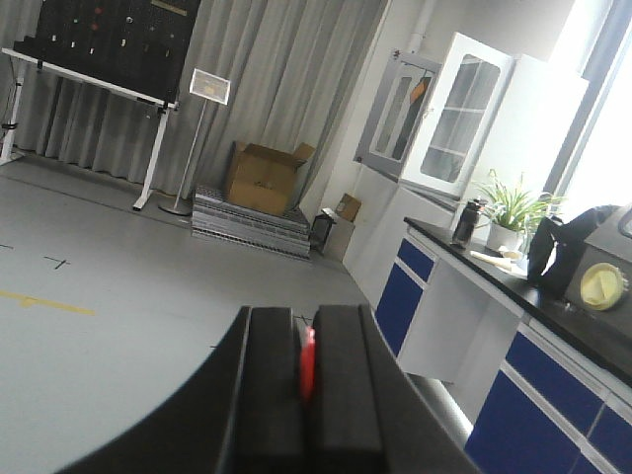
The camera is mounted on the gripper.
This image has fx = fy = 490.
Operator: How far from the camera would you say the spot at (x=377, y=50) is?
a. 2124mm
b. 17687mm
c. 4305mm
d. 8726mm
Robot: c.
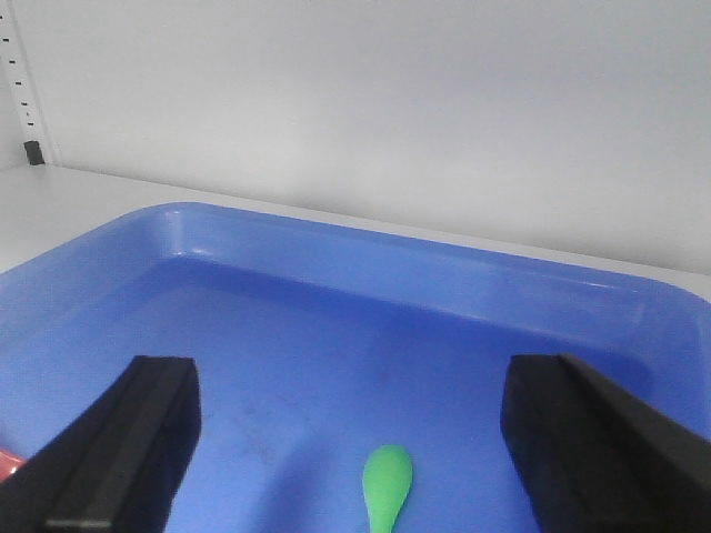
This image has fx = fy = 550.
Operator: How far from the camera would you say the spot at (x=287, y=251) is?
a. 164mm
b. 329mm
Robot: b.
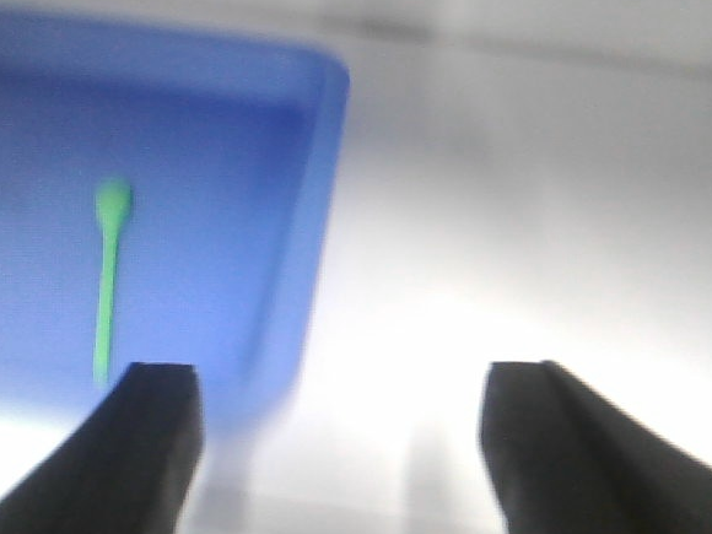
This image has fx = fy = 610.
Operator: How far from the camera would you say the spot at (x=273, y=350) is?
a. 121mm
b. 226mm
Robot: b.
